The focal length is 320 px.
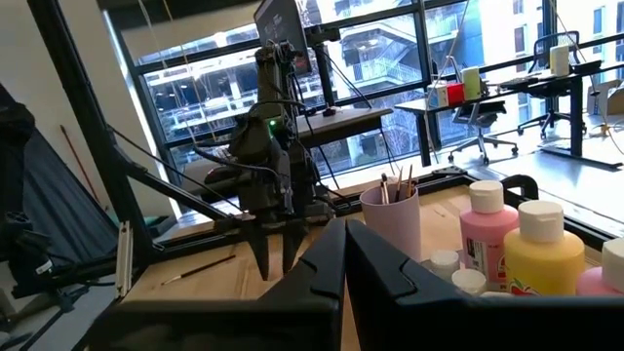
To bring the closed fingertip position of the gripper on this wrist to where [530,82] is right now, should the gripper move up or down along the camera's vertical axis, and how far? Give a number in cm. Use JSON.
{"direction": "up", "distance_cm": 69.4}

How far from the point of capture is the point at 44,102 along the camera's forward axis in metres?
3.057

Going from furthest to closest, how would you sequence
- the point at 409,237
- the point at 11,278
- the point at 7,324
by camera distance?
the point at 7,324 > the point at 11,278 > the point at 409,237

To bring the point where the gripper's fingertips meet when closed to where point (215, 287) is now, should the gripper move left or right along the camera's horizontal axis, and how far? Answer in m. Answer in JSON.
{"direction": "left", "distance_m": 0.184}

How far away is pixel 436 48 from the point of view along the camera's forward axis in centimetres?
359.0

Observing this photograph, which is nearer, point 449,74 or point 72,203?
point 72,203

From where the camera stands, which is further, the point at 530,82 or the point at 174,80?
the point at 174,80

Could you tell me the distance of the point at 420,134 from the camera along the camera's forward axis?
254.8 centimetres

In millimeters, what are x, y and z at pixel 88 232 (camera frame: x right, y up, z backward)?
(-1982, -494, -2693)

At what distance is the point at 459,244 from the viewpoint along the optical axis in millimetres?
498

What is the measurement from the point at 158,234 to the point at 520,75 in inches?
141.41

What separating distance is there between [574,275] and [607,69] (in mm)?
2922

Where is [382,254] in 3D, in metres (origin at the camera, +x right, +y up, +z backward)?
(0.015, -0.019, -0.075)

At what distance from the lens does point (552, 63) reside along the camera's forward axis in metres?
2.328

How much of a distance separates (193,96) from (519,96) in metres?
3.646

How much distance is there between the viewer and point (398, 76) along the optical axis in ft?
11.923

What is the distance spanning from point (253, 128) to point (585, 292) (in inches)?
15.77

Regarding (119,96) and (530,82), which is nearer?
(530,82)

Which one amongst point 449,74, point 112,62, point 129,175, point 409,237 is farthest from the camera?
point 449,74

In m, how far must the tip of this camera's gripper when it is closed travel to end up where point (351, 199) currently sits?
0.638

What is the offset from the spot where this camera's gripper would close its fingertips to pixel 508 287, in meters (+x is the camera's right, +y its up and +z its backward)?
(0.140, -0.071, -0.140)

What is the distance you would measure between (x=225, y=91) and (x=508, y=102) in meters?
3.175

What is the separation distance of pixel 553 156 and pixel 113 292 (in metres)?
3.471

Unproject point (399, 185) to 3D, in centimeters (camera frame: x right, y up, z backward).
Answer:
(11.3, -1.5, -44.3)

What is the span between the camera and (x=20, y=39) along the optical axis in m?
2.906

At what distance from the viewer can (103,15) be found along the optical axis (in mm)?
2989

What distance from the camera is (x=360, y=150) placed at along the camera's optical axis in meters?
3.687
